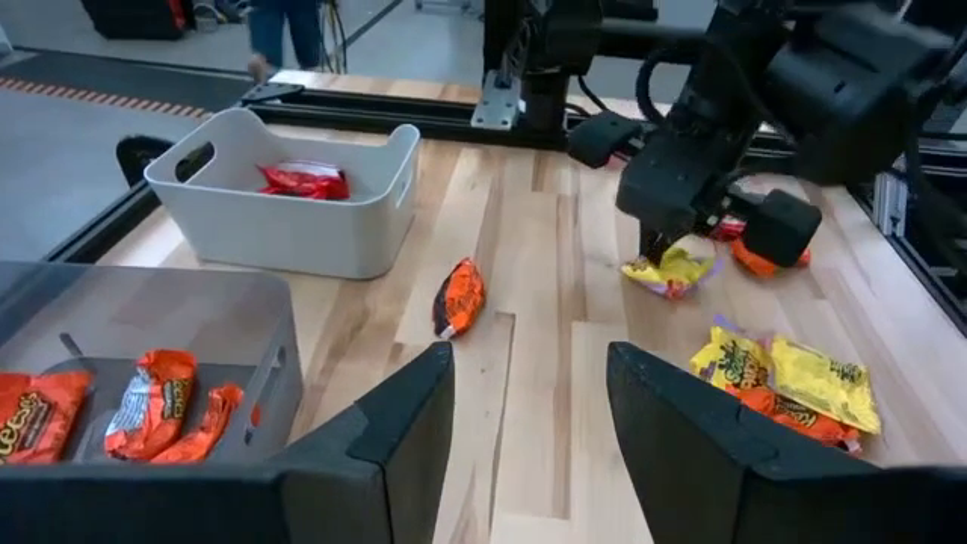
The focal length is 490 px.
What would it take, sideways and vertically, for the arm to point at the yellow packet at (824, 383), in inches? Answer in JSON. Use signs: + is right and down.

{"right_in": 8.7, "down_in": 5.0}

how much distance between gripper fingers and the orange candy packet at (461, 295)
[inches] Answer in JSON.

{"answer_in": 10.6}

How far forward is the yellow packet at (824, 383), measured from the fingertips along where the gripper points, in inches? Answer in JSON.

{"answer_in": 7.7}

